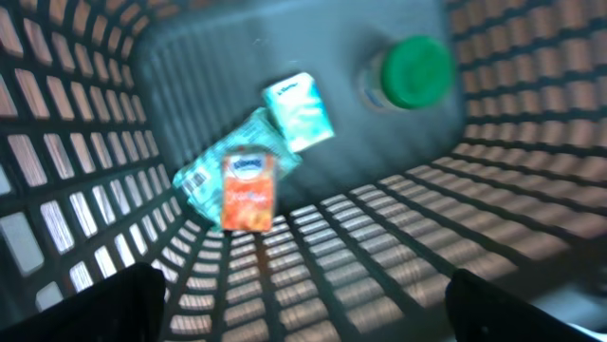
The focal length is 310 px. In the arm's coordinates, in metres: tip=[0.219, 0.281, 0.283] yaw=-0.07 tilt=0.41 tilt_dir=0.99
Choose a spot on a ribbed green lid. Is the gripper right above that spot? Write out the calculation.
Ribbed green lid: at (415, 67)
Going straight down, the gripper lands at: (258, 186)
Error right in the picture ≈ 0.143 m
Error up in the picture ≈ 0.112 m
Picture right, in the arm's axes = (cos(yaw), sin(yaw)) = (cos(-0.07), sin(-0.07)) = (0.998, -0.070)
Picture up, in the arm's axes = (-sin(yaw), cos(yaw)) = (0.070, 0.998)
Move = error right × picture right + error up × picture up = 0.143 × (0.998, -0.070) + 0.112 × (0.070, 0.998) = (0.151, 0.102) m
Target = tip + move = (0.219, 0.281) + (0.151, 0.102) = (0.370, 0.383) m
Distance to move = √(0.151² + 0.102²) = 0.182 m
Lined up (within 0.02 m)? 0.182 ≥ 0.02, so no
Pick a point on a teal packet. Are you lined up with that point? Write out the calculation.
Teal packet: at (199, 180)
Going straight down, the gripper lands at: (258, 186)
Error right in the picture ≈ -0.058 m
Error up in the picture ≈ 0.003 m
Picture right, in the arm's axes = (cos(yaw), sin(yaw)) = (cos(-0.07), sin(-0.07)) = (0.998, -0.070)
Picture up, in the arm's axes = (-sin(yaw), cos(yaw)) = (0.070, 0.998)
Move = error right × picture right + error up × picture up = -0.058 × (0.998, -0.070) + 0.003 × (0.070, 0.998) = (-0.058, 0.007) m
Target = tip + move = (0.219, 0.281) + (-0.058, 0.007) = (0.161, 0.288) m
Distance to move = √((-0.058)² + 0.007²) = 0.058 m
Lined up (within 0.02 m)? 0.058 ≥ 0.02, so no
